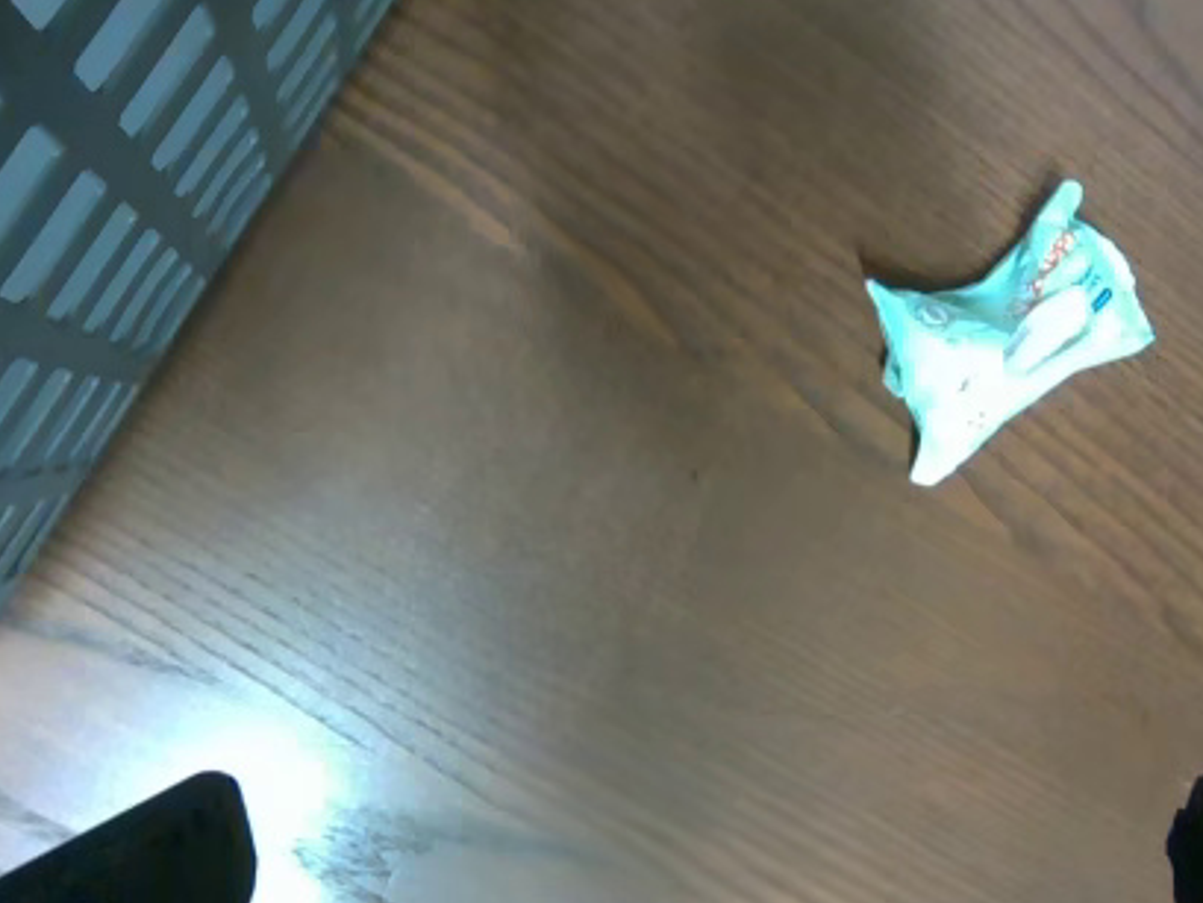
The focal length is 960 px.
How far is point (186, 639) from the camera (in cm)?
32.5
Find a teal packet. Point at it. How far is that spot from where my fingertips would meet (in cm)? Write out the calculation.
Where the fingertips would meet: pixel (694, 832), depth ≈ 9.5 cm
Teal packet: pixel (986, 342), depth ≈ 36.0 cm
Ahead = object depth - fingertip depth = 36.0 - 9.5 = 26.5 cm
Right of the fingertips ≈ 10.8 cm
Down from the fingertips ≈ -9.1 cm
Straight-line distance = sqrt(ahead^2 + right^2 + down^2) = sqrt(26.5^2 + 10.8^2 + (-9.1)^2) = 30.0 cm
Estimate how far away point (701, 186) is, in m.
0.368
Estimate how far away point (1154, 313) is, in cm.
41.5
